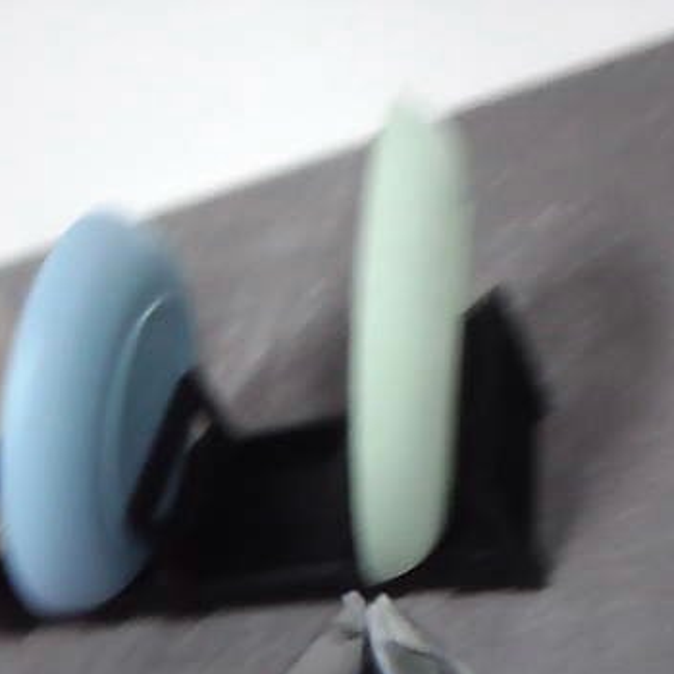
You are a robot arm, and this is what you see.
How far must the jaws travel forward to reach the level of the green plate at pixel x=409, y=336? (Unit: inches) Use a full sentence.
To be level with the green plate at pixel x=409, y=336, the gripper must still advance 6.2 inches.

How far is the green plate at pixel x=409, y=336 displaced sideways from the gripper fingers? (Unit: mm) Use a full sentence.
The left-right offset of the green plate at pixel x=409, y=336 with respect to the end effector is 14 millimetres to the right.

